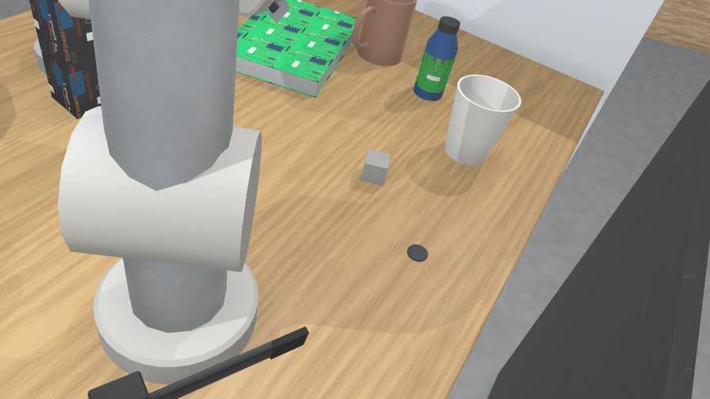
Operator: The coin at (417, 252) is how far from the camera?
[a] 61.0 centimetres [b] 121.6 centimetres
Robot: [a]
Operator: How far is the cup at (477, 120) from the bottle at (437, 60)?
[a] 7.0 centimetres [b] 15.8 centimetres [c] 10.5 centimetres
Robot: [b]
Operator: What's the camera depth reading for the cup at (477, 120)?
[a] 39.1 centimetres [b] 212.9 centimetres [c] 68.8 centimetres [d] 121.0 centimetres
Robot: [c]
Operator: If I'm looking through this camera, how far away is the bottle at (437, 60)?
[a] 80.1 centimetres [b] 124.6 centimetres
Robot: [a]
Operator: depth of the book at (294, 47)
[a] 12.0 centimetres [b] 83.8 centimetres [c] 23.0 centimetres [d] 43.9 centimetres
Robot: [b]
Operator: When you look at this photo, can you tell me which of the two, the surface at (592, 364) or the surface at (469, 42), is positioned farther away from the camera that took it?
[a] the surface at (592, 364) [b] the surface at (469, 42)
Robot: [b]
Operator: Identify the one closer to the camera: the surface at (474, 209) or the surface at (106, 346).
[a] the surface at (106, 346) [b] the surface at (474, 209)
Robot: [a]
